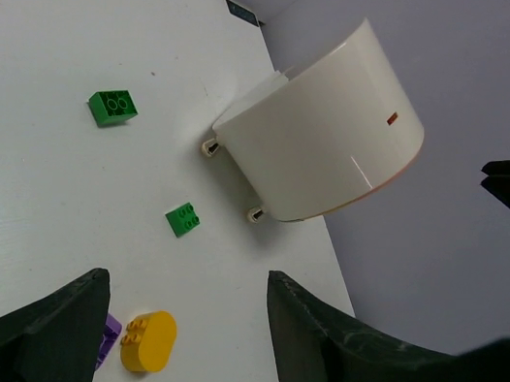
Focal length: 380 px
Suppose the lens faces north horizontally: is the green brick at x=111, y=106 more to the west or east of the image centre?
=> west
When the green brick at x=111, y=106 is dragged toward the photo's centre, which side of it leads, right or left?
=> right
